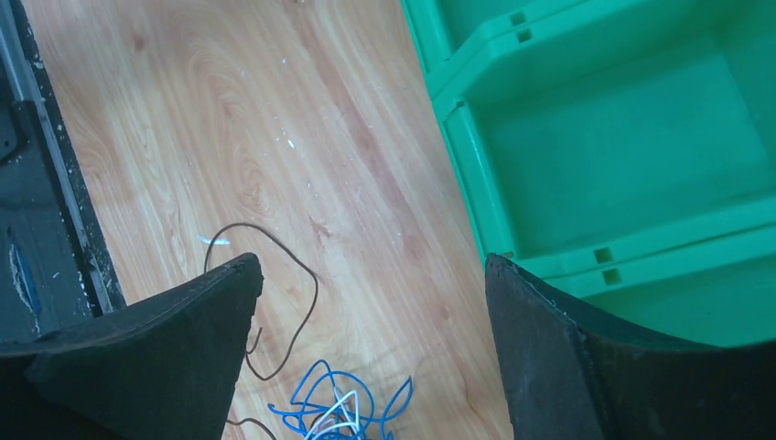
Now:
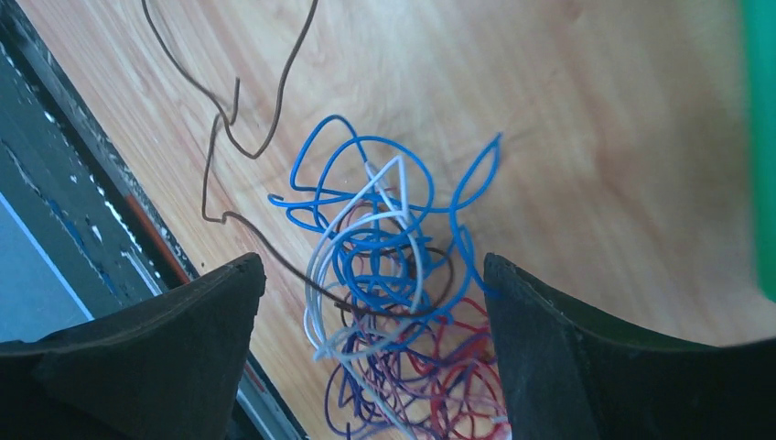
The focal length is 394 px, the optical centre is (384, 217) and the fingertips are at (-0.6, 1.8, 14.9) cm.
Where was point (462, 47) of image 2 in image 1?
[392, 324]
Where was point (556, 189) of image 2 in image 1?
[445, 409]
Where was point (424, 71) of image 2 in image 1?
[371, 334]
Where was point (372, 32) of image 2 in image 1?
[344, 309]
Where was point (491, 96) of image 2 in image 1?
[407, 352]
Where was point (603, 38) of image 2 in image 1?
[460, 330]
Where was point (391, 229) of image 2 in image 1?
[346, 433]
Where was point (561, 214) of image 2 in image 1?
[449, 425]
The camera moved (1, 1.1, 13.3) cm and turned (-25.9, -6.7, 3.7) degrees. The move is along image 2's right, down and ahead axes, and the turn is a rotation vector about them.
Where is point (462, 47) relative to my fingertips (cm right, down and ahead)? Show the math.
Same point in image 1: (392, 324)
Lens distortion: small
With the camera's turn undone = (392, 324) rotated by (25.9, 6.7, -3.7) degrees = (440, 140)
Disparity in y = 140 - 47 = 93 px
Pixels from centre = 140 - 217 = -77 px
Depth = (focal length * move down - pixels from centre * move ahead) / disparity = (394 * 1.1 - (-77) * 13.3) / 93 = (433.4 - (-1024.1)) / 93 = 1457.5 / 93 = 15.7 cm
Right of the camera = (x - centre x) * depth / focal length = (462 - 384) * 15.7 / 394 = 3.1 cm
Down from the camera = (y - centre y) * depth / focal length = (47 - 217) * 15.7 / 394 = -6.8 cm
From the fingertips = (right, down, depth) - fingertips = (3.1, -6.8, 15.7) - (-0.6, 1.8, 14.9) = (3.7, -8.6, 0.8) cm
Would the fingertips close on that exact spot? no
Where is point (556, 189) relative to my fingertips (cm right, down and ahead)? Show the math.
Same point in image 1: (445, 409)
Lens distortion: small
With the camera's turn undone = (445, 409) rotated by (25.9, 6.7, -3.7) degrees = (491, 214)
Disparity in x = 491 - 556 = -65 px
Pixels from centre = 491 - 384 = 107 px
Depth = (focal length * move right - pixels from centre * move ahead) / disparity = (394 * 1 - 107 * 13.3) / (-65) = (394 - 1423.1) / (-65) = -1029.1 / (-65) = 15.8 cm
Right of the camera = (x - centre x) * depth / focal length = (556 - 384) * 15.8 / 394 = 6.9 cm
Down from the camera = (y - centre y) * depth / focal length = (189 - 217) * 15.8 / 394 = -1.1 cm
From the fingertips = (right, down, depth) - fingertips = (6.9, -1.1, 15.8) - (-0.6, 1.8, 14.9) = (7.5, -2.9, 0.9) cm
Would the fingertips close on that exact spot? no
